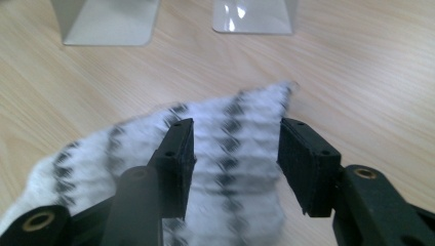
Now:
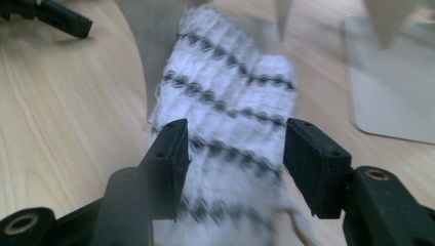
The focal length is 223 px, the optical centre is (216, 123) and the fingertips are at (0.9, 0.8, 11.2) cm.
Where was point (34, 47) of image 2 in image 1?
out of view
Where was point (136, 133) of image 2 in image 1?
[55, 52]
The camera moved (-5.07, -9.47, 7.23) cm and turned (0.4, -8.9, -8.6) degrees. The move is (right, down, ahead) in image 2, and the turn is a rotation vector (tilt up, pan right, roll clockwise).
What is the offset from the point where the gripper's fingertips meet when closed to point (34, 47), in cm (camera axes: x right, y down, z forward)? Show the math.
Match in image 1: out of view, so can't triangulate
Depth by eye ≈ 22.0 cm
Right of the camera ≈ -18.1 cm
Down from the camera ≈ -7.6 cm
From the fingertips = (right, down, depth) - fingertips = (-18.1, -7.6, 22.0) - (0.9, 0.8, 11.2) = (-19.0, -8.4, 10.8) cm
Would the fingertips close on that exact spot? no
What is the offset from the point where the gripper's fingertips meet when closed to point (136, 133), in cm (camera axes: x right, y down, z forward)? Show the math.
Match in image 1: (55, 52)
Lens distortion: small
With the camera's turn undone = (55, 52) rotated by (-0.4, 8.9, 8.6) degrees = (114, 41)
Disparity in y = 41 - 133 = -92 px
Pixels from centre = 41 - 123 = -82 px
Depth = (focal length * move down - pixels from centre * move ahead) / disparity = (223 * (-9.47) - (-82) * 7.23) / (-92) = (-2111.81 - (-592.86)) / (-92) = -1518.95 / (-92) = 16.5 cm
Right of the camera = (x - centre x) * depth / focal length = (136 - 216) * 16.5 / 223 = -5.9 cm
Down from the camera = (y - centre y) * depth / focal length = (133 - 123) * 16.5 / 223 = 0.7 cm
From the fingertips = (right, down, depth) - fingertips = (-5.9, 0.7, 16.5) - (0.9, 0.8, 11.2) = (-6.8, -0.1, 5.3) cm
Would the fingertips close on that exact spot? no
